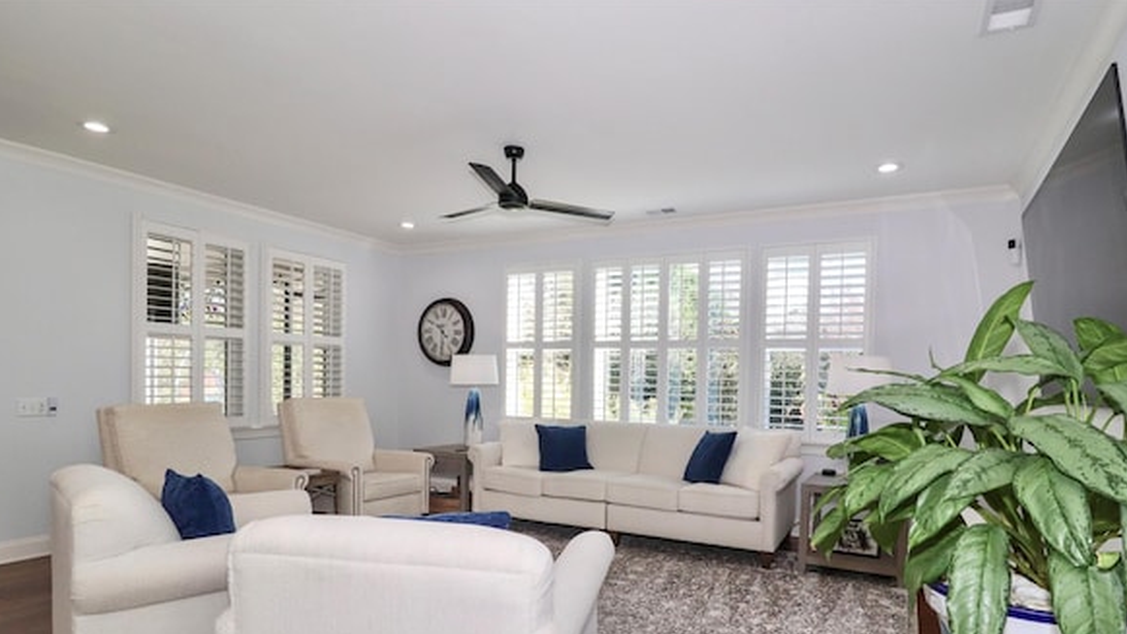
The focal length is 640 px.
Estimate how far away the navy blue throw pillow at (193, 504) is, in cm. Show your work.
Edges: (160, 504), (231, 504)
True span ≈ 25.5 cm
Apparent span = 231 - 160 = 71 px
Depth = focal length · true span / apparent span = 640 · 25.5 / 71 = 229.9 cm
